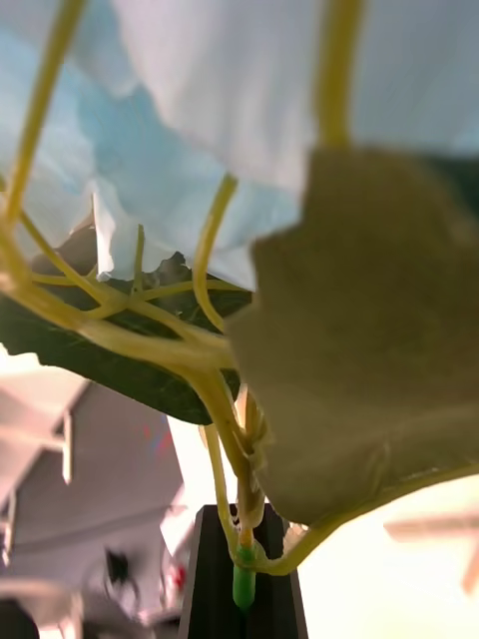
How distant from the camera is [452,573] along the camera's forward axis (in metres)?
0.29

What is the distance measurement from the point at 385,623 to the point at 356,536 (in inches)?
2.54

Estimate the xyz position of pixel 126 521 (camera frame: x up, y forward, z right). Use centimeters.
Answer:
(-103.1, 199.8, -55.5)

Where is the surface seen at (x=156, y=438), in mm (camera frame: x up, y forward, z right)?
(-623, 2068, -413)

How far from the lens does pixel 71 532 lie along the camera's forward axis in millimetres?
2347

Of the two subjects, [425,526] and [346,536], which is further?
[346,536]

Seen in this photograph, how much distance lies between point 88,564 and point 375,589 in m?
2.24

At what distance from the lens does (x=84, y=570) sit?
2061 millimetres

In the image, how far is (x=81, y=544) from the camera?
220.8 cm

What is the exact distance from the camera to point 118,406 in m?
2.54

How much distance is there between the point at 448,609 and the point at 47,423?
319.6 centimetres

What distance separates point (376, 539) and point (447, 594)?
0.06 metres

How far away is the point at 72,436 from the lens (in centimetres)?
295.3

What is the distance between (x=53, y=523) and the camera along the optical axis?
2.51 metres

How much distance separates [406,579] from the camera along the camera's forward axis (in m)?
0.32

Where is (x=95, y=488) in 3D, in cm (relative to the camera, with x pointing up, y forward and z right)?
(-102.2, 237.2, -84.6)

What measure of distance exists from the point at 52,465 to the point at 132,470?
45.23 inches

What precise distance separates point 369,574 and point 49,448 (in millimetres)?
3127

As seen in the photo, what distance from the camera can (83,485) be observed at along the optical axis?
8.233 feet
